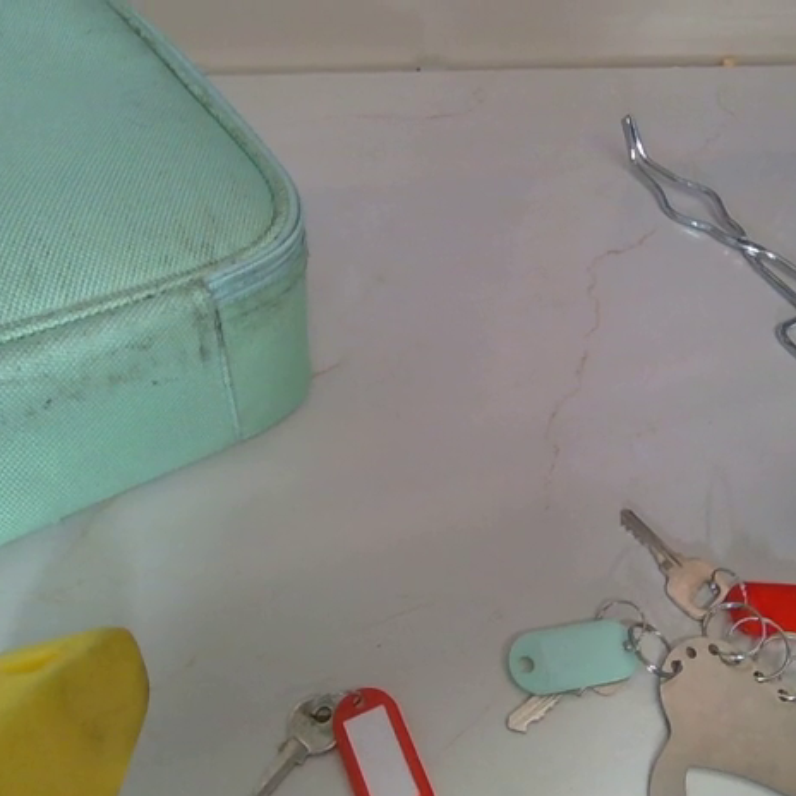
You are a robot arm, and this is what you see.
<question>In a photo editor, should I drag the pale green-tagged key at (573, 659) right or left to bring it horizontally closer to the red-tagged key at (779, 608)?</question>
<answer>right</answer>
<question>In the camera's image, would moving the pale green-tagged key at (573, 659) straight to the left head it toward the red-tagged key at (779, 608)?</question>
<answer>no</answer>
